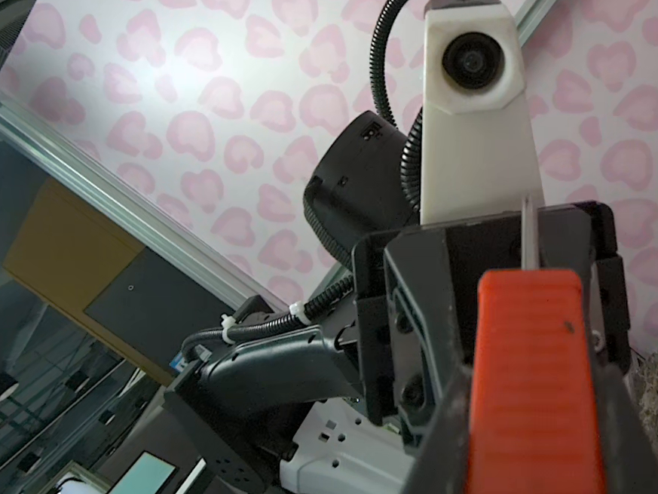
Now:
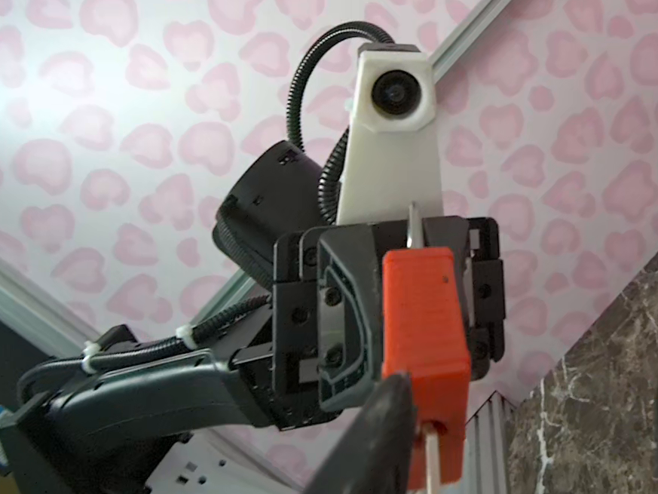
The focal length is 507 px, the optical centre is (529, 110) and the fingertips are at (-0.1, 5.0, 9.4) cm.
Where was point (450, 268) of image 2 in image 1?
[575, 305]
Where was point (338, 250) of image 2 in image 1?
[404, 275]
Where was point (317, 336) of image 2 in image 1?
[393, 366]
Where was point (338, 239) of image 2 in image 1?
[405, 258]
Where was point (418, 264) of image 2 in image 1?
[528, 297]
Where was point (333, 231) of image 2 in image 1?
[404, 243]
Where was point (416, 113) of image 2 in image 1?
[500, 84]
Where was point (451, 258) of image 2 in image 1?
[576, 288]
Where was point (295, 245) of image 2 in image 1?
[381, 244]
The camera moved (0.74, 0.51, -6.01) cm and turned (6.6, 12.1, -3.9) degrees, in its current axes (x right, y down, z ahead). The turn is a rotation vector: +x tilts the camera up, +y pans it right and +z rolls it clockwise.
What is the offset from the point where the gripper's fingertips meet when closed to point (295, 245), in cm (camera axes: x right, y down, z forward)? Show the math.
Match in image 1: (381, 244)
Lens distortion: small
Corrected for the turn = (381, 244) rotated by (-6.6, -12.1, 3.9) degrees = (234, 309)
Disparity in y = 309 - 245 = 64 px
Pixels from centre = 309 - 110 = 199 px
Depth = (focal length * move down - pixels from centre * move ahead) / disparity = (507 * 0.51 - 199 * (-6.01)) / 64 = (258.57 - (-1195.99)) / 64 = 1454.56 / 64 = 22.7 cm
Right of the camera: about -10.5 cm
Down from the camera: about 5.7 cm
From the fingertips = (right, down, depth) - fingertips = (-10.5, 5.7, 22.7) - (-0.1, 5.0, 9.4) = (-10.4, 0.7, 13.3) cm
Between the fingers? no
